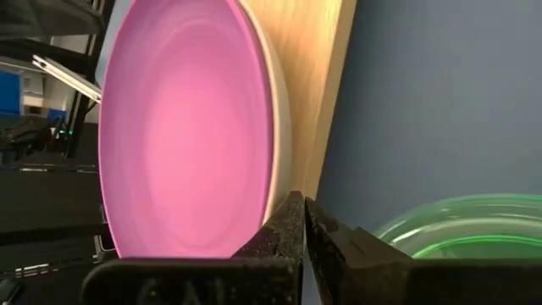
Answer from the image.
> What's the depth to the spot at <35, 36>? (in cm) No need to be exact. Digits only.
20
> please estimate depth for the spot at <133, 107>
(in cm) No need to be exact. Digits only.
23
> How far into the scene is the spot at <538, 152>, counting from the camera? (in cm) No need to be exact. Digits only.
11
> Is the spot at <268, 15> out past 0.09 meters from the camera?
Yep.
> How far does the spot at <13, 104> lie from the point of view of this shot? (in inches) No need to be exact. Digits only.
120
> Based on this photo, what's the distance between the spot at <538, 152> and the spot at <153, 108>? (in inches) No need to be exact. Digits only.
9
